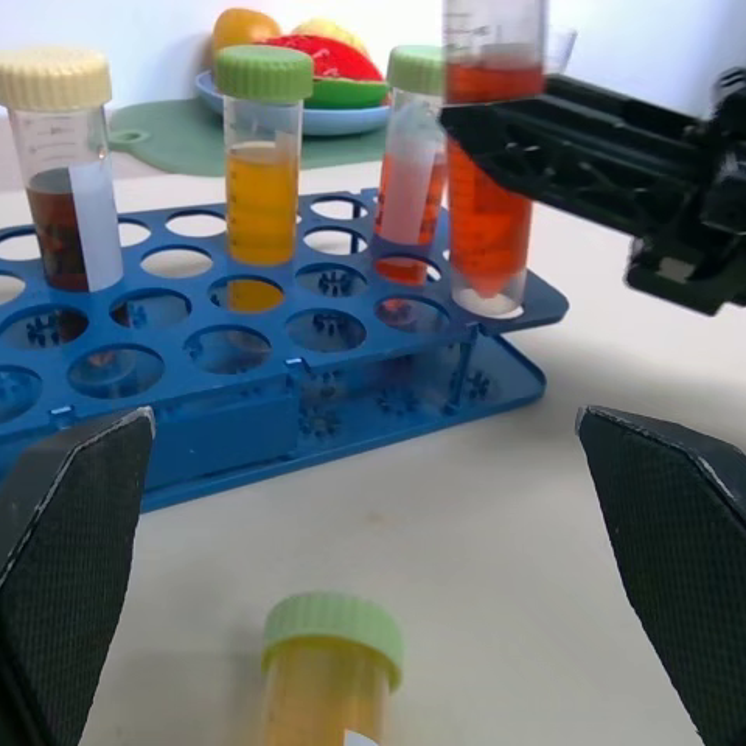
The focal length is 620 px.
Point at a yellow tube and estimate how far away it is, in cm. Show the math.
Pixel: (324, 675)
Opposite edges: (261, 669), (400, 669)
Span in pixels = 400 − 261 = 139 px
Physical span ≈ 3.3 cm
Distance from the camera = focal length × physical span / span in pixels = 620 × 3.3 / 139 = 14.7 cm
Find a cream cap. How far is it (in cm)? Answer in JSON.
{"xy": [50, 80], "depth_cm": 17.9}
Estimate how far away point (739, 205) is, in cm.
14.9
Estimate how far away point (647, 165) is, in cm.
16.5
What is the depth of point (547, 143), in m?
0.173
